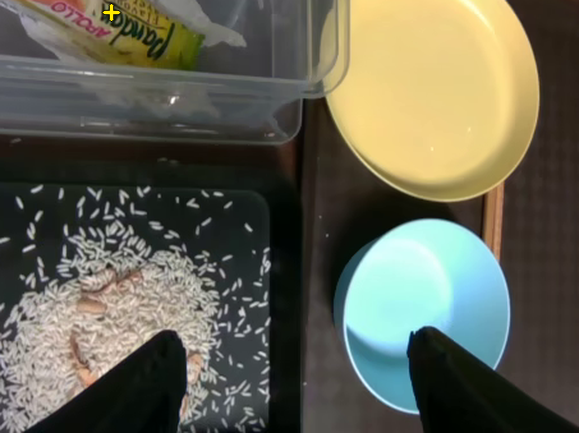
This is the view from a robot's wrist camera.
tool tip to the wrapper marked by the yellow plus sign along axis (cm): 17.0
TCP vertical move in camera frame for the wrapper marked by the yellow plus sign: up
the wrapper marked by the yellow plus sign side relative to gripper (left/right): left
